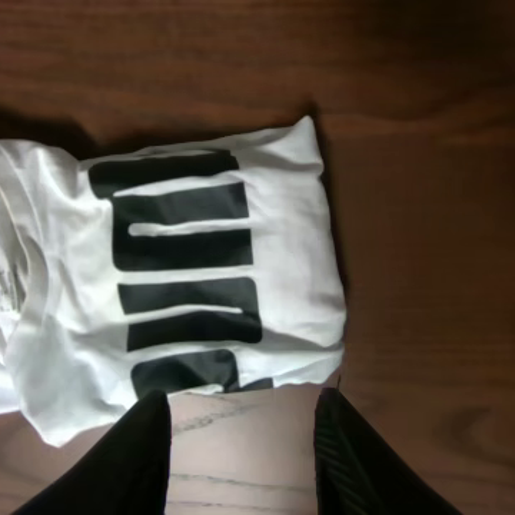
> With 10 cm more along my pointing direction, would I still be short of the white garment located at (73, 286)? Reply YES or NO.
YES
> Which way is the white garment located at (73, 286) from the gripper, left or right? Tell me briefly.
From the hand's current position, the white garment located at (73, 286) is to the left.
